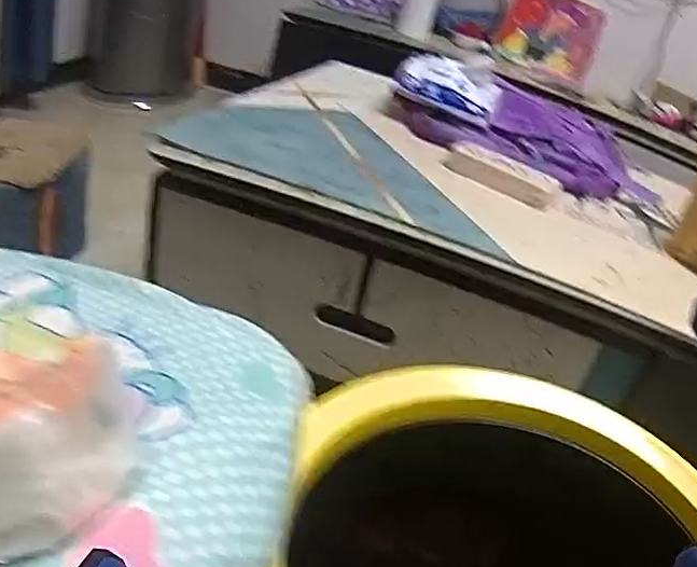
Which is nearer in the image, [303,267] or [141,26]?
[303,267]

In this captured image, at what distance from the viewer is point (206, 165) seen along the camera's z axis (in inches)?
31.41

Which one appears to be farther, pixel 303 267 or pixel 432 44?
pixel 432 44

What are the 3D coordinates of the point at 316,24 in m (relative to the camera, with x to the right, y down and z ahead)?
(-0.102, -0.768, 1.858)

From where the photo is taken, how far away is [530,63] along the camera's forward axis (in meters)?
2.002

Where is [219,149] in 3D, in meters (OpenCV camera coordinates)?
(-0.165, -0.173, 0.829)

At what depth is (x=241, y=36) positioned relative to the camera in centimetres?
240.7

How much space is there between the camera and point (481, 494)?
15.37 inches

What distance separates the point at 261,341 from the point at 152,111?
2098mm

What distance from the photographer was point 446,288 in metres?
0.763

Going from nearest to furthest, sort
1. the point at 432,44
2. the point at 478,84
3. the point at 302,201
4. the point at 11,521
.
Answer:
the point at 11,521 < the point at 302,201 < the point at 478,84 < the point at 432,44

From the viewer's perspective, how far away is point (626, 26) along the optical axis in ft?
6.293

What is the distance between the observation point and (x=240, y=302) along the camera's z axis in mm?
882

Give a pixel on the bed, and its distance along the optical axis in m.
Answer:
(201, 426), 0.217 m

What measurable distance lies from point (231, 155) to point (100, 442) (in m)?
0.680

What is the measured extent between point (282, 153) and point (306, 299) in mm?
193

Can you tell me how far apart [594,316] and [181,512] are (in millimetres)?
616

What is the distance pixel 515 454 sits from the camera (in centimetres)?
37.7
